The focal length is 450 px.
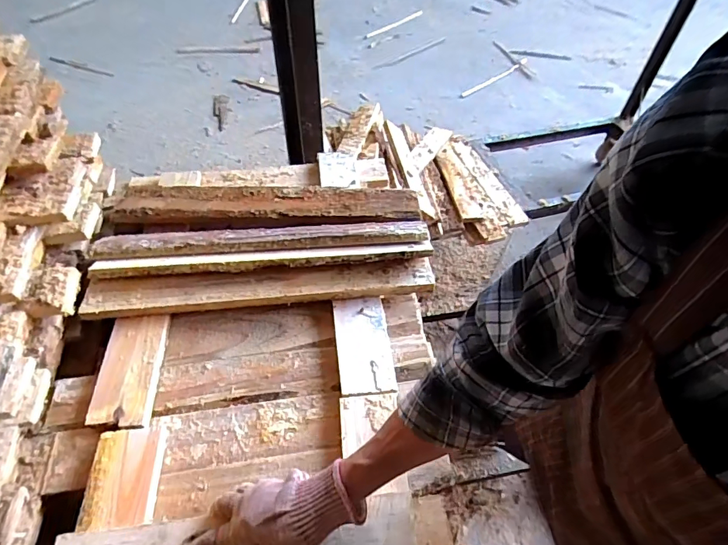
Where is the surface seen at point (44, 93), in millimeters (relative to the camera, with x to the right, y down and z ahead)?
(-497, -279, 692)

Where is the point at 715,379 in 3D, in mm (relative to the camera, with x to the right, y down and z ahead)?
(164, 50, 208)

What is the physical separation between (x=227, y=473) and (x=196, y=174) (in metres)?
0.58

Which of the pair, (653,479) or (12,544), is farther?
(12,544)

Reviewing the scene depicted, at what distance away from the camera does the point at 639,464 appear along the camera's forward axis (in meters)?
0.26

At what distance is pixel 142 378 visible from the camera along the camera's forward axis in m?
0.58

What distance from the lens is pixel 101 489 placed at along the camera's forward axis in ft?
1.62

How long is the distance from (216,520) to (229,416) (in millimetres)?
145

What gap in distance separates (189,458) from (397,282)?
36.0 centimetres

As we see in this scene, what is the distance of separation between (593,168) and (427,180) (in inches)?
40.98

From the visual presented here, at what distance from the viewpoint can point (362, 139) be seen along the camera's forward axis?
138.5 centimetres

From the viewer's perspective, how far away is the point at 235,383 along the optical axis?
0.60 metres

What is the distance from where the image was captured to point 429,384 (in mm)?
402

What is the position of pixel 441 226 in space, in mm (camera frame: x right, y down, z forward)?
(241, -145, 1386)

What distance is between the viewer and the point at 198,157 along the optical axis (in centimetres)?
215.5

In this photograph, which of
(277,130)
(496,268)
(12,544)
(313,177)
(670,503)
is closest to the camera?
(670,503)

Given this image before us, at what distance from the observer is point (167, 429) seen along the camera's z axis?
1.827 ft

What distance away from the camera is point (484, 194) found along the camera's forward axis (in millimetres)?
1542

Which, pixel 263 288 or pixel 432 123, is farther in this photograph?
pixel 432 123

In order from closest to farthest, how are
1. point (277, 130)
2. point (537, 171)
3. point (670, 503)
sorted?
point (670, 503)
point (537, 171)
point (277, 130)

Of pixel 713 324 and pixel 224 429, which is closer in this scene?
pixel 713 324

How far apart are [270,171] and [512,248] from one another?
1.10m

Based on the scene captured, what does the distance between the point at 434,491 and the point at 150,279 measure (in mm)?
488
